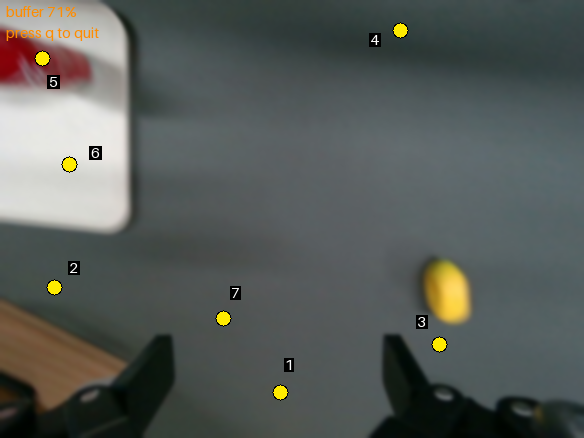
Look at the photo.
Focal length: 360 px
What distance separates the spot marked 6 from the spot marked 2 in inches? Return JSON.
{"value_in": 7.0}
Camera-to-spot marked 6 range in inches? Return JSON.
{"value_in": 17.5}
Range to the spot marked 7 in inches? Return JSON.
{"value_in": 20.1}
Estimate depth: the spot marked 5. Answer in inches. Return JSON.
{"value_in": 12.3}
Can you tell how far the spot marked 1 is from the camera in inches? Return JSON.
{"value_in": 21.5}
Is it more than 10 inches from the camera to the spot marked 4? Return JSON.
{"value": true}
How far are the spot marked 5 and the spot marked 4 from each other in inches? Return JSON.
{"value_in": 14.4}
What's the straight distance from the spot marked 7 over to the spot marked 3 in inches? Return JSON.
{"value_in": 12.7}
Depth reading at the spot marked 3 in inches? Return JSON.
{"value_in": 20.7}
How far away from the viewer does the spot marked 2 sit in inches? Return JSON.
{"value_in": 19.5}
